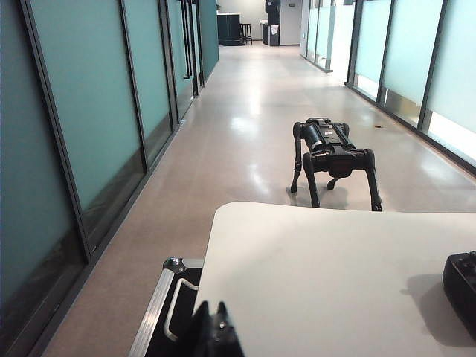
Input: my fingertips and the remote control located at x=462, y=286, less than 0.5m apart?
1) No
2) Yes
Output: 2
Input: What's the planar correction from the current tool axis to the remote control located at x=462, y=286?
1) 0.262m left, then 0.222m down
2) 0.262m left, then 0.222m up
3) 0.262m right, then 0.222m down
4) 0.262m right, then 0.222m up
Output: 3
